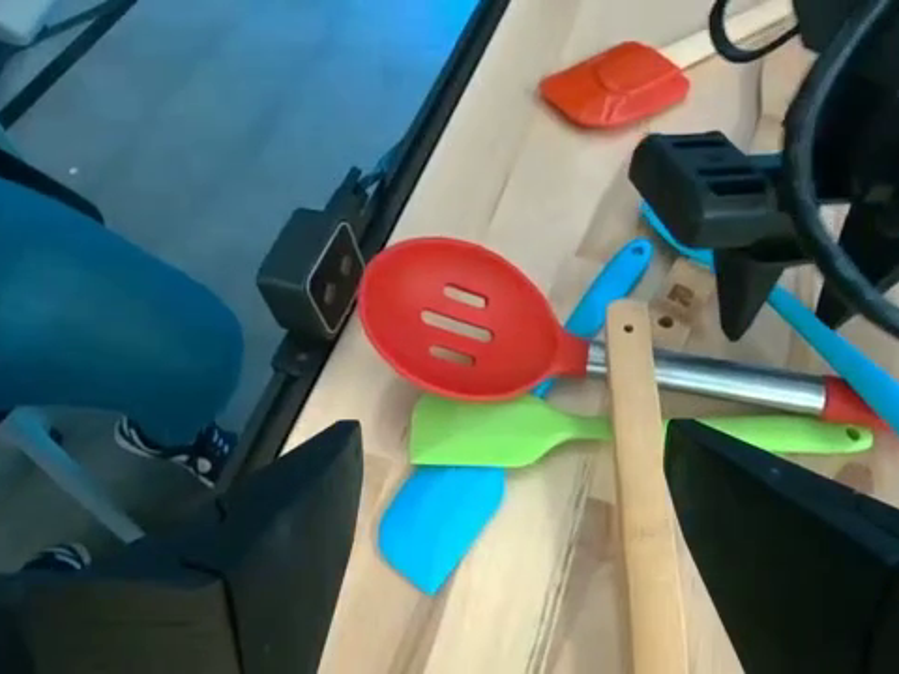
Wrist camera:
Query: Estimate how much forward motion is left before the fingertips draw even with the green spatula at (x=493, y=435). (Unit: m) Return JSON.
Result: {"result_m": 0.145}
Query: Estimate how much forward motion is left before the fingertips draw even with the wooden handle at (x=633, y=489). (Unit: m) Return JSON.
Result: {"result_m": 0.117}
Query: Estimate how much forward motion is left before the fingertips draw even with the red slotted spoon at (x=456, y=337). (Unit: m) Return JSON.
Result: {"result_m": 0.168}
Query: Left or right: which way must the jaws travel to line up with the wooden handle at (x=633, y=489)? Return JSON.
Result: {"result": "right"}
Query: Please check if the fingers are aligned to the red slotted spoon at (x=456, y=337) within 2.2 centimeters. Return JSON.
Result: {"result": false}
